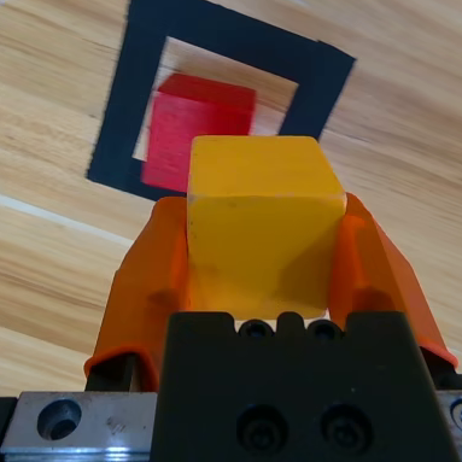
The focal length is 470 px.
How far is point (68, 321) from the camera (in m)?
0.28
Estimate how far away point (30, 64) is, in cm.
22.1
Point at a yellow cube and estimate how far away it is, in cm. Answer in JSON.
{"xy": [267, 197], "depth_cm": 11.6}
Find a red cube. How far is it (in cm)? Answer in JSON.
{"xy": [194, 106], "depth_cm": 18.3}
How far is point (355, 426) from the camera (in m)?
0.07
